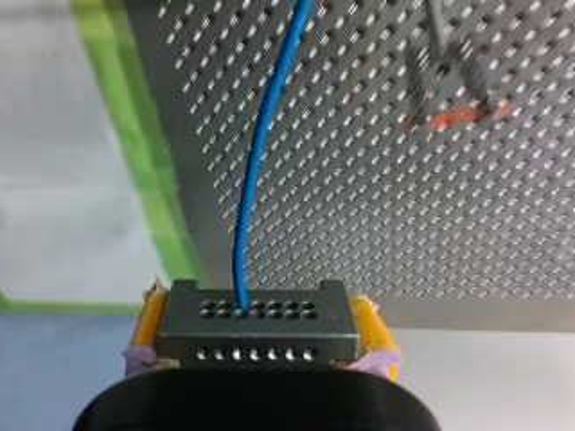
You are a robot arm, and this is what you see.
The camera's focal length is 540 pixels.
Which one is deeper in the image, the table @ 410,223 or the point at 329,94?
Answer: The table @ 410,223
Range to the point at 198,198? Answer in cm.
Answer: 50.2 cm
Checking: how far is the point at 505,97 from the table @ 410,223? Answer in cm.
Answer: 13.8 cm
